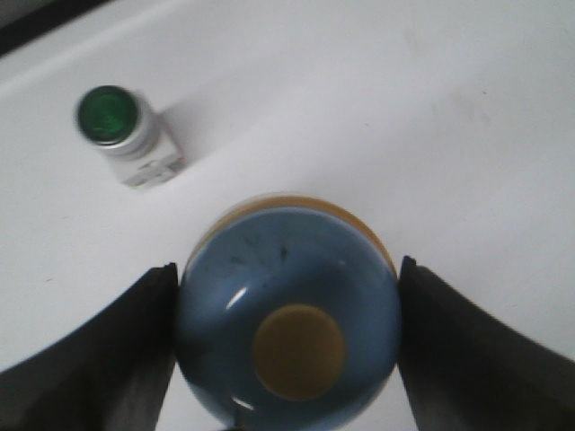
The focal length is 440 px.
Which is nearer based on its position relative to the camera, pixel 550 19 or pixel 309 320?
pixel 309 320

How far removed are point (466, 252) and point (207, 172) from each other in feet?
0.52

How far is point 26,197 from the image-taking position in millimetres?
245

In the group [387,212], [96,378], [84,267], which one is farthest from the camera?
[387,212]

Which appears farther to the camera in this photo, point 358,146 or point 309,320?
point 358,146

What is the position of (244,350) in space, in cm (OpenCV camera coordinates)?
(-0.9, 3.2, 9.2)

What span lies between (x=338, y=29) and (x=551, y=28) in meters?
0.14

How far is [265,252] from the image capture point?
9.4cm

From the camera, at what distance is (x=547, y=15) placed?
296 millimetres

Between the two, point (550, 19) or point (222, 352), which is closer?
point (222, 352)

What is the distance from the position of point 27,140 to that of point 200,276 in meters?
0.20

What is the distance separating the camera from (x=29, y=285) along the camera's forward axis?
0.777ft

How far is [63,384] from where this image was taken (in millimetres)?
68

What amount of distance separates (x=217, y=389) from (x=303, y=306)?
0.03 meters

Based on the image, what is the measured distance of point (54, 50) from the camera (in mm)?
261

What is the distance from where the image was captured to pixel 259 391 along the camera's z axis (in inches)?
3.62

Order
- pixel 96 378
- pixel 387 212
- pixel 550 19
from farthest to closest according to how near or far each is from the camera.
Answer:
1. pixel 550 19
2. pixel 387 212
3. pixel 96 378

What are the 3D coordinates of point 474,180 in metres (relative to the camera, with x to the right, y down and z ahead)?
(0.114, -0.009, 0.270)

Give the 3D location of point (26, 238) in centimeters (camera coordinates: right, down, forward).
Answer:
(-14.2, 2.3, 24.1)

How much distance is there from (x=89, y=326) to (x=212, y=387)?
0.094ft

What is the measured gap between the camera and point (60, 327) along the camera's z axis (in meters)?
0.23

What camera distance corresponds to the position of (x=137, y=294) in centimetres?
9.8

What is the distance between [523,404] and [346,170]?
0.662 feet
